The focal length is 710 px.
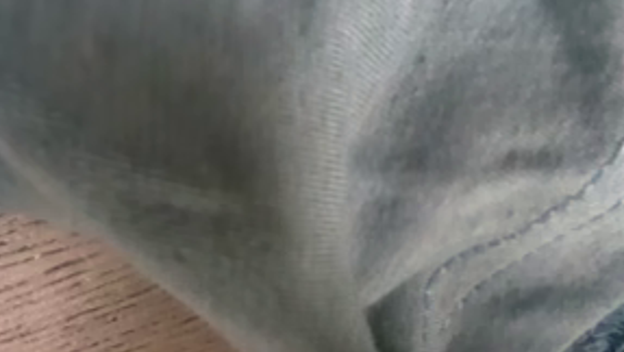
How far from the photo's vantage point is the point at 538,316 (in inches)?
3.74

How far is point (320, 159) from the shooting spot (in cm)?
8.2

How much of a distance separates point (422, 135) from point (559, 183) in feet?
0.057

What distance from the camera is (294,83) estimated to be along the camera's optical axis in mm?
79

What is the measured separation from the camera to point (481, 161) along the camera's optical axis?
8.1 cm

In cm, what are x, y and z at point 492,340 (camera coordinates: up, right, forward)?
(-2.3, 2.6, 9.7)

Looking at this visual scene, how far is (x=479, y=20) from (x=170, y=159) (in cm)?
3.8

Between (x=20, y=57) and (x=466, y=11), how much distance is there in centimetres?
4.7

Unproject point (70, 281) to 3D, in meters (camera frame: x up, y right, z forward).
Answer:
(-0.015, -0.033, 0.104)

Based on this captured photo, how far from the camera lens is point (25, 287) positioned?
0.106 metres

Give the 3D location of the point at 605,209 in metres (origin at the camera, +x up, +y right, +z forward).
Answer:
(-0.004, 0.036, 0.084)

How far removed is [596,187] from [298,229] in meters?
0.036

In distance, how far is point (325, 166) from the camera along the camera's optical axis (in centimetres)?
8.3

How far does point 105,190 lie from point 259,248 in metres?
0.019

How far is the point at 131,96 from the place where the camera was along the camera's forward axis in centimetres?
8.0

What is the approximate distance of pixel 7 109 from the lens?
0.080m

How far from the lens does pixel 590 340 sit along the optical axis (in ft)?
0.324
